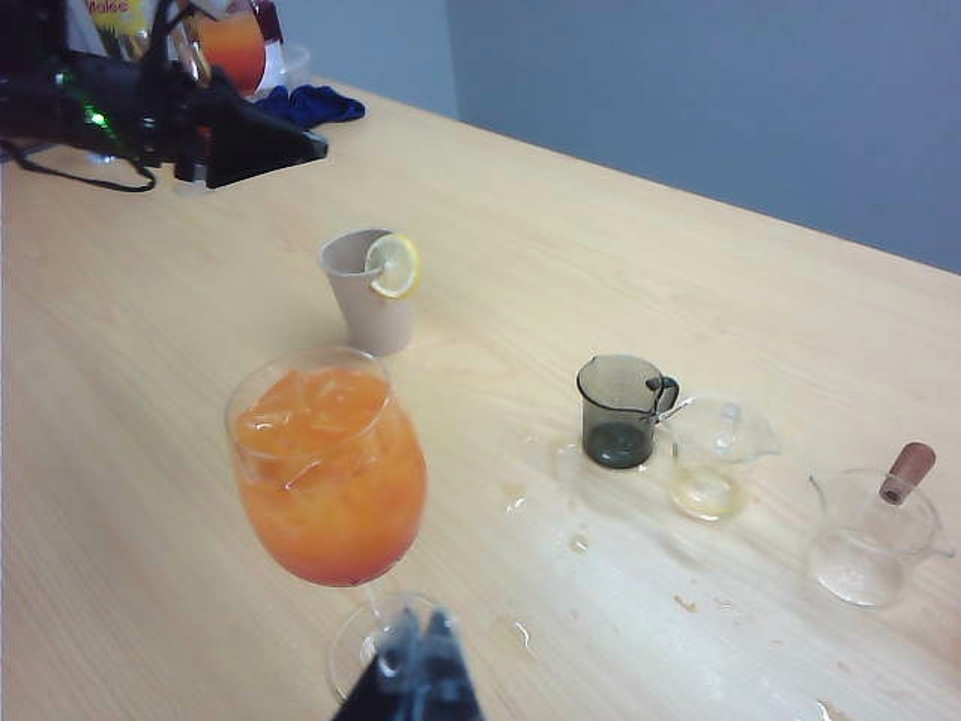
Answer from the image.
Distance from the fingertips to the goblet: 16 centimetres.
